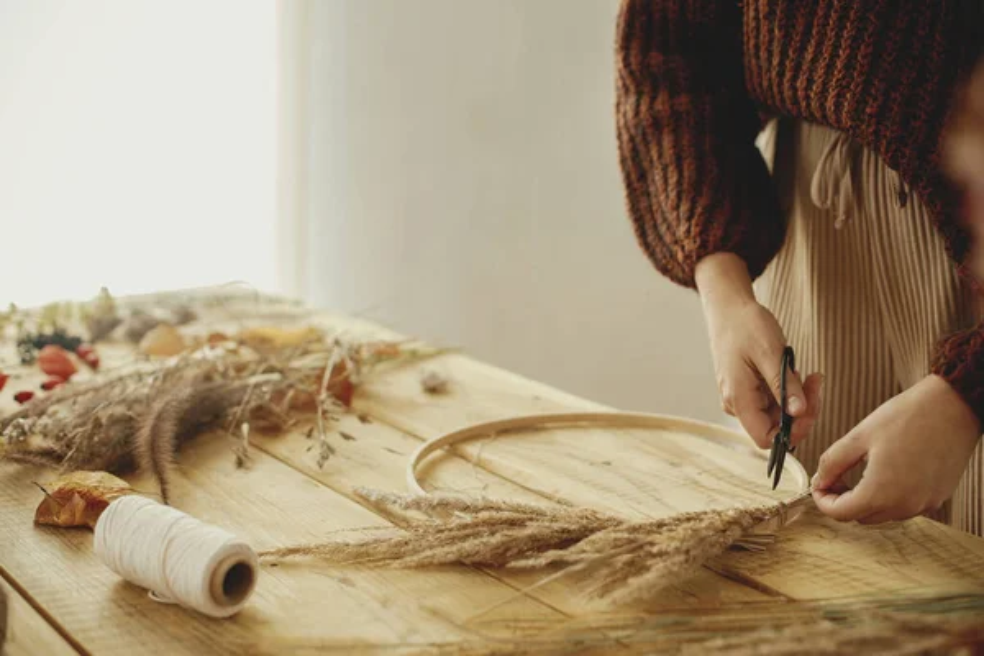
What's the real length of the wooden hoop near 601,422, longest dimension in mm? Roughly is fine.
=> 335
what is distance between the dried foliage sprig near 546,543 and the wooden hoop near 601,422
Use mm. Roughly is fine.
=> 344
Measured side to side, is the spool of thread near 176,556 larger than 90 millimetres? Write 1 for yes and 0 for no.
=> 0
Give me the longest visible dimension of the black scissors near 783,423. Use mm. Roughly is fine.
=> 106
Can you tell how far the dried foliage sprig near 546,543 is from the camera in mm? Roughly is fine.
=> 1157
